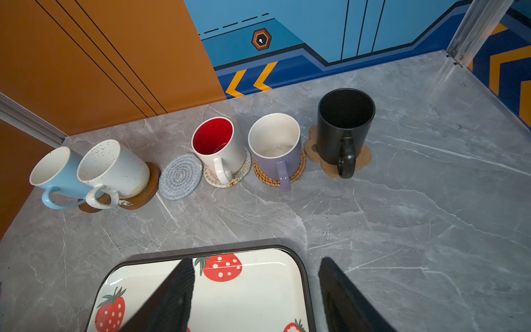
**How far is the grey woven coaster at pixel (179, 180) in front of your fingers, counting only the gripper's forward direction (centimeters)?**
Around 29.0 cm to go.

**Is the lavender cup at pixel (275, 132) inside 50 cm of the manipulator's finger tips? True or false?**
true

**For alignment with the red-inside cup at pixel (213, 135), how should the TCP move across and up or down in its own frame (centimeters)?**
To line the gripper up with the red-inside cup at pixel (213, 135) in its own frame, it should move 8.9 cm to the left and 4.0 cm down.

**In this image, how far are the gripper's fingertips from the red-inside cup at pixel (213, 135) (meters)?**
Roughly 0.314 m.

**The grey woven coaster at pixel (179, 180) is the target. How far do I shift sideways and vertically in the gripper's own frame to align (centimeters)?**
Go 17.2 cm to the left and 13.5 cm down.

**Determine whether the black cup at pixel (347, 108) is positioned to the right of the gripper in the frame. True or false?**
true

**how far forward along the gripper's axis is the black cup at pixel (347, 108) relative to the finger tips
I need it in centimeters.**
About 26.3 cm, forward only.

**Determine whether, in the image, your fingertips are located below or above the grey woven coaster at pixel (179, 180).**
The fingertips appear below the grey woven coaster at pixel (179, 180) in the image.

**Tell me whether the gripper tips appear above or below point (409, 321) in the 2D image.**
In the 2D image, the gripper tips are above point (409, 321).

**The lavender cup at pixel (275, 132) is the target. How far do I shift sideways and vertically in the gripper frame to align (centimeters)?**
The alignment correction needed for the lavender cup at pixel (275, 132) in the gripper's frame is 3.5 cm to the right and 2.6 cm down.

